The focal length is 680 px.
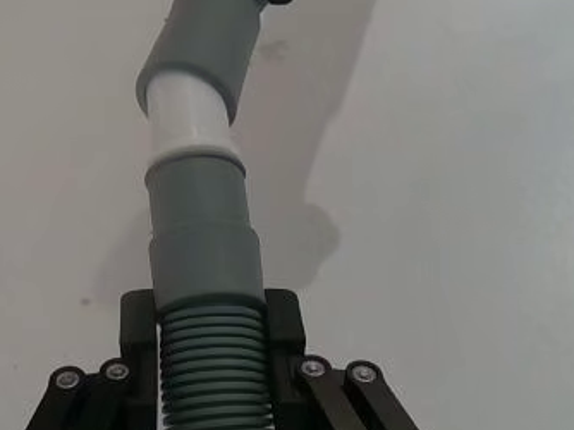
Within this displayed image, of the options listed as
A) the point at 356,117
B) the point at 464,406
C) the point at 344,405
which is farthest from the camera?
the point at 356,117

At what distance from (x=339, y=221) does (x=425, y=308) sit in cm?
6.3

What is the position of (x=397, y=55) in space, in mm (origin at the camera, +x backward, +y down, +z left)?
(-416, -94, -64)

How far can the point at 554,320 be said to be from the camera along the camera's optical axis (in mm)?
302

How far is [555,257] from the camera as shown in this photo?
0.320 metres

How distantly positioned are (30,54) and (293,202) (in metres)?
0.259

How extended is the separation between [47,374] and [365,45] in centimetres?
26.7

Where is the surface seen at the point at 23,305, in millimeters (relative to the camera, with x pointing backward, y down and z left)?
(-341, 48, 139)

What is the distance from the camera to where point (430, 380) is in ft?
0.953

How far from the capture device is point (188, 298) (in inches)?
5.76

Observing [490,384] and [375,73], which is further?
[375,73]

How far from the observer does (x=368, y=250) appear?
0.335 metres

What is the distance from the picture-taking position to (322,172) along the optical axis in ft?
1.211

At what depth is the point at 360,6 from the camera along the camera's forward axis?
45.0 centimetres

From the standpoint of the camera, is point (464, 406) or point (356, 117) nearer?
point (464, 406)

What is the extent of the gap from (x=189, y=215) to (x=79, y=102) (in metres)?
0.320

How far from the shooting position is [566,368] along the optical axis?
0.948 ft

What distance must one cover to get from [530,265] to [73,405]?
0.240 meters

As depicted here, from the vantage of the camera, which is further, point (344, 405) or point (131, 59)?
point (131, 59)

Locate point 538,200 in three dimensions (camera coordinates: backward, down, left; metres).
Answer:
(-0.340, -0.007, -0.117)

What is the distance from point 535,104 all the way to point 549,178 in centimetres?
5.0

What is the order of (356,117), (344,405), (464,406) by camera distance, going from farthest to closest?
(356,117) > (464,406) > (344,405)

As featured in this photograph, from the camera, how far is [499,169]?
13.93 inches
